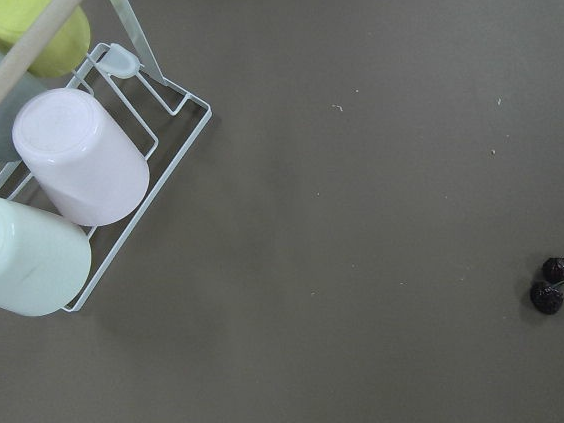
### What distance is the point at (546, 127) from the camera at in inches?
18.6 inches

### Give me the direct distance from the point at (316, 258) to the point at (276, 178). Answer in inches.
3.4 inches

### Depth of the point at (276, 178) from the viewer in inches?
17.8 inches

